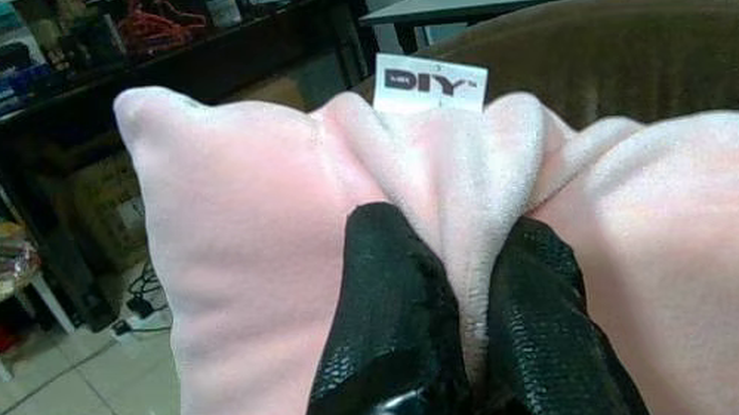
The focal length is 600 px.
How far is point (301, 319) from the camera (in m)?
0.118
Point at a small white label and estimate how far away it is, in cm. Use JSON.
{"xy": [430, 85], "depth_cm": 13.4}
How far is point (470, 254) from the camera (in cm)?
7.8
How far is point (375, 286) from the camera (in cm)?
6.9
